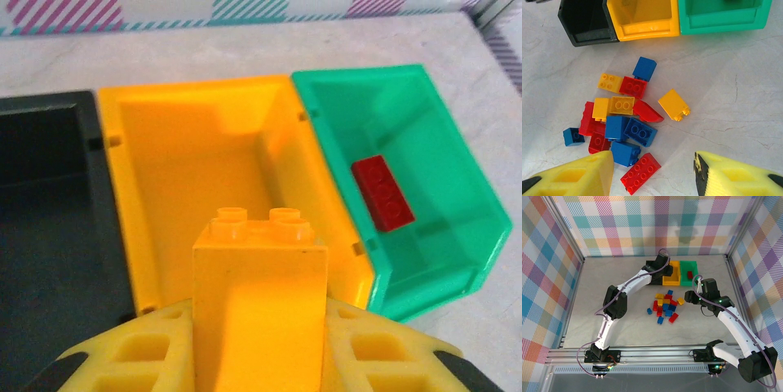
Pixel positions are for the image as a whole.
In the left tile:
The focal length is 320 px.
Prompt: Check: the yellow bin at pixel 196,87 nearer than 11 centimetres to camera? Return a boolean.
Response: false

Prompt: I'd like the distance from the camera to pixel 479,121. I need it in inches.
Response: Looks like 14.6 inches.

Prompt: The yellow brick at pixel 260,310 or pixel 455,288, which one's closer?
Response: That would be the yellow brick at pixel 260,310.

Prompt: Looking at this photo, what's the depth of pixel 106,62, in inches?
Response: About 10.7 inches from the camera.

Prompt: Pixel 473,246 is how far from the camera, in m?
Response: I'd say 0.238 metres.

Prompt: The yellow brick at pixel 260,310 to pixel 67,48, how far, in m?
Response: It's about 0.294 metres.

